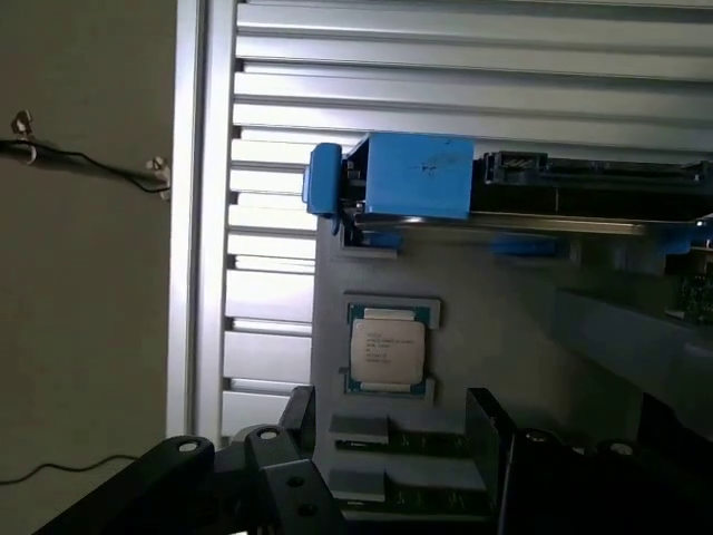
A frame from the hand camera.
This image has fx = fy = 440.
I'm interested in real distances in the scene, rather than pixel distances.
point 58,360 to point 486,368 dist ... 124.7 cm.
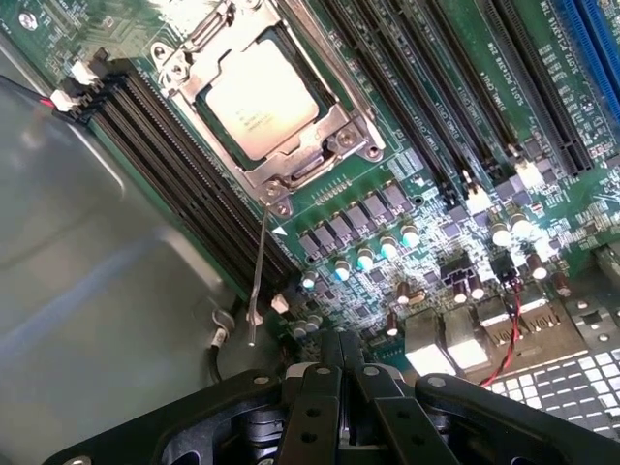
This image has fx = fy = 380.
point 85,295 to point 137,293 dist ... 2.6 cm.
